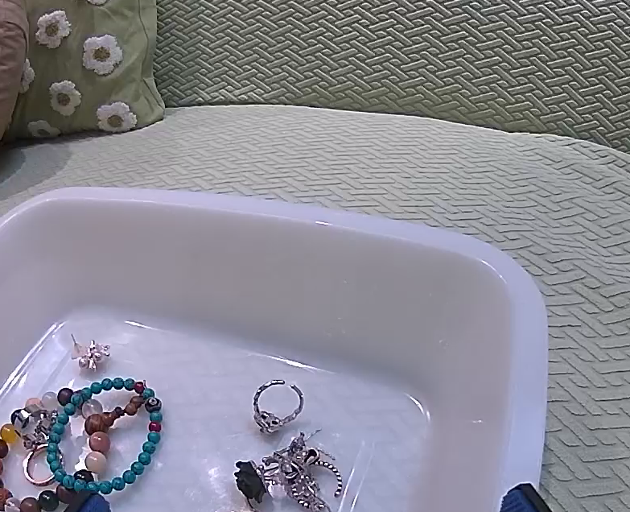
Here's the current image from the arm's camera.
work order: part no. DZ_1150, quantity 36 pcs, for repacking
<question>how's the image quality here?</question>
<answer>fairly clear, slightly grainy</answer>
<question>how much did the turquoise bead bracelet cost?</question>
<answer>can't tell the price from the photo.</answer>
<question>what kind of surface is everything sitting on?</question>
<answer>it's a pale green couch with a textured woven-look cover.</answer>
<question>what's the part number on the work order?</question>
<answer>DZ_1150</answer>
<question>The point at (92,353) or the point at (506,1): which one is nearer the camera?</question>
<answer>The point at (92,353).</answer>
